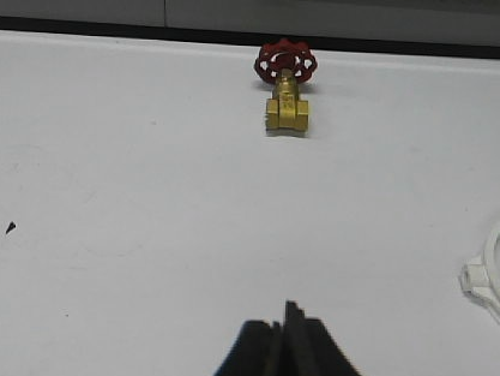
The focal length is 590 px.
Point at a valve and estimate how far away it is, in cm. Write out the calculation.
Position in the image: (285, 64)
Opposite edges: (276, 129), (289, 41)
Apparent size = √((289 - 276)² + (129 - 41)²) = 89 px
Actual size ≈ 7.5 cm
Distance = focal length · actual size / apparent size = 590 · 7.5 / 89 = 49.7 cm
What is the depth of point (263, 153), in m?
0.463
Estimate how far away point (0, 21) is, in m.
0.541
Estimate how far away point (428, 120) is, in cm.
50.7
